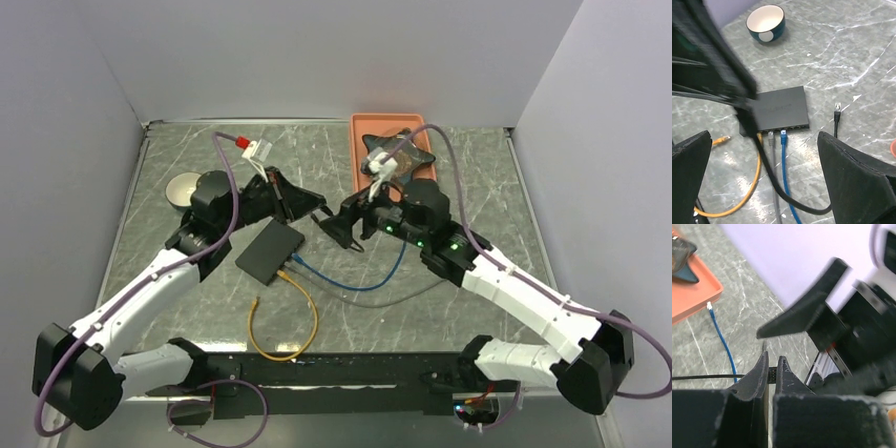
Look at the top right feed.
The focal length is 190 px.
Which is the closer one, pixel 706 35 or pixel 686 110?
pixel 706 35

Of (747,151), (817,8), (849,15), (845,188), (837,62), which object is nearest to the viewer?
(845,188)

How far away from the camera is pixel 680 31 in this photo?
122 millimetres

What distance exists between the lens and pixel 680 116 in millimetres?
519

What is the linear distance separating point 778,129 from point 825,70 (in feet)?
0.651

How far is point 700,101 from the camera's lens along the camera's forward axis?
0.528m

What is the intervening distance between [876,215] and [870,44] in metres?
0.517

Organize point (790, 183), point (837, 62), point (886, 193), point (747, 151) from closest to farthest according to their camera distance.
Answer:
point (886, 193) → point (790, 183) → point (747, 151) → point (837, 62)

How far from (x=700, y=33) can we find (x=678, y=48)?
0.021 metres

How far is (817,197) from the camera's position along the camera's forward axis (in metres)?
0.367

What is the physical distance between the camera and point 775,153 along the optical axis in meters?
0.421

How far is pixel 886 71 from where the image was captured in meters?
0.462

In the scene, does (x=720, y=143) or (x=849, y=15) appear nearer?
(x=720, y=143)

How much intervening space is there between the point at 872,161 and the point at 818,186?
31.2 cm

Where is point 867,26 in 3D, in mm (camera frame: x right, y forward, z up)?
(227, 534, 232)

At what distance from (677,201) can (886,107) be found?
0.431 meters

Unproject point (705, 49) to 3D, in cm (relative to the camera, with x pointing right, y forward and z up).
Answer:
(-5.1, 12.1, 4.1)

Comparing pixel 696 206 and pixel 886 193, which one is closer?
pixel 886 193

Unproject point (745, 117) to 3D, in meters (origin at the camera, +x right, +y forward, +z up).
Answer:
(-0.028, 0.140, -0.004)

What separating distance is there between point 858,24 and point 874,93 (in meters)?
0.224

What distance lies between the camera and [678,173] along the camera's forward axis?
3.70 inches

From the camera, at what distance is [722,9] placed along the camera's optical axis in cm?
65.5

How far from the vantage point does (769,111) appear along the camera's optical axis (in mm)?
443
